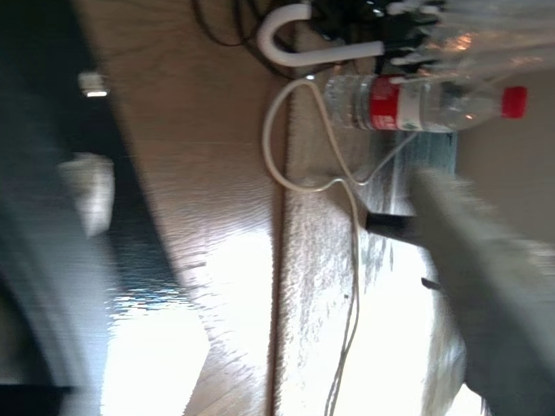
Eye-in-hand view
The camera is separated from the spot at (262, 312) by 50.3 centimetres.
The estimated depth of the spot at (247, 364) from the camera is 49.6 centimetres.
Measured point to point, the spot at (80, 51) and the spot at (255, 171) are 23.2 centimetres apart.
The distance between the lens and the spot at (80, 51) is 24.9 centimetres.
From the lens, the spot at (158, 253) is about 34.1 centimetres away.
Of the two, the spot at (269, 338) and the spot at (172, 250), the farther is the spot at (269, 338).
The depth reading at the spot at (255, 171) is 45.3 centimetres.
